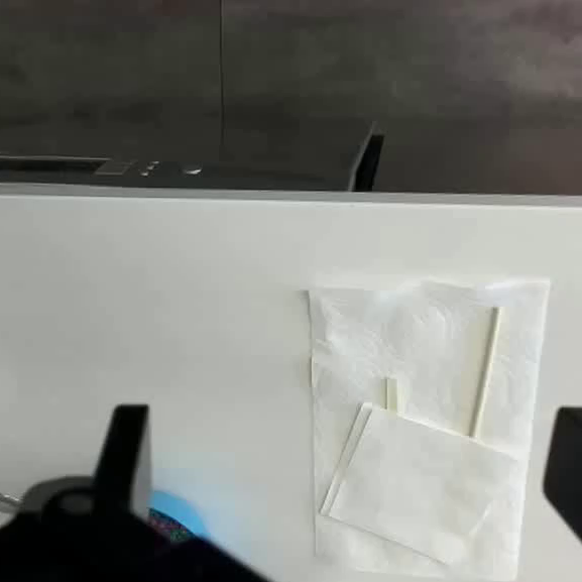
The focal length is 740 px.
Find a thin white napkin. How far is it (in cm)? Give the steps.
Pixel: (420, 482)
Edges: (349, 457), (487, 513)
Span in the image = √((487 − 349)² + (513 − 457)²) = 149 px
Physical span ≈ 12.4 cm
Distance from the camera = focal length × physical span / span in the image = 740 × 12.4 / 149 = 61.6 cm
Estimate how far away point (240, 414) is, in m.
0.660
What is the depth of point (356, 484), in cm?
65.1
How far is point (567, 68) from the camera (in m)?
1.194
